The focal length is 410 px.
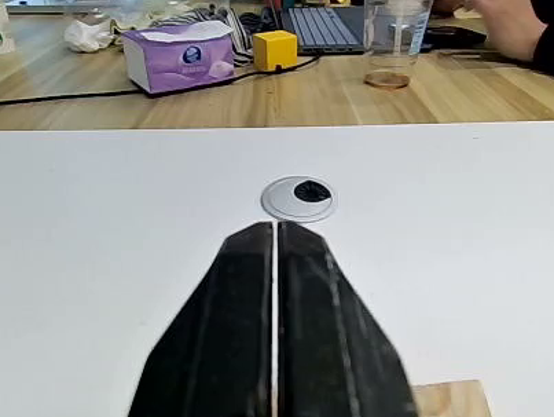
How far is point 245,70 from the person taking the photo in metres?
0.60

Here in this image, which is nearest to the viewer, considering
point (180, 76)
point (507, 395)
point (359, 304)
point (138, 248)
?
point (359, 304)

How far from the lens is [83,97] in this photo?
514 millimetres

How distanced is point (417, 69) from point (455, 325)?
461 millimetres

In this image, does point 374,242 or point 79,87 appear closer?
point 374,242

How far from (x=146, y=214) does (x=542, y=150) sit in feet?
1.12

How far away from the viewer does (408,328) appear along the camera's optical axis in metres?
0.23

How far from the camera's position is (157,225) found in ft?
0.96

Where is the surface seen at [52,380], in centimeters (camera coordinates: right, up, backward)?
(-10.8, -8.3, -20.1)

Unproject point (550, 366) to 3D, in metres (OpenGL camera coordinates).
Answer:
(0.132, -0.076, -0.208)

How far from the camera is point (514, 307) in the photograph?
23.8cm

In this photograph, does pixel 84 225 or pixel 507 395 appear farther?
pixel 84 225

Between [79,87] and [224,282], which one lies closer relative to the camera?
[224,282]

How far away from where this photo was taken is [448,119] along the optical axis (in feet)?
1.52

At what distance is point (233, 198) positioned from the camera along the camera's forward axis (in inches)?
12.51

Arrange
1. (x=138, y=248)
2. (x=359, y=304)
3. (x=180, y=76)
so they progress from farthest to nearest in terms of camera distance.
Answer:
(x=180, y=76) → (x=138, y=248) → (x=359, y=304)

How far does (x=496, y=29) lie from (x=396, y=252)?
495 mm

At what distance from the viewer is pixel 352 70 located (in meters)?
0.60

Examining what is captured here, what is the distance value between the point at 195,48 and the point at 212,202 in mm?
278

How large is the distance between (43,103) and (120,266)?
34.1 cm

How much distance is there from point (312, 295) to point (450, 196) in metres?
0.28

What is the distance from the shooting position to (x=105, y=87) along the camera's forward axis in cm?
53.8

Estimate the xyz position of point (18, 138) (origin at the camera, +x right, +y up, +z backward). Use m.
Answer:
(-0.250, 0.068, -0.394)
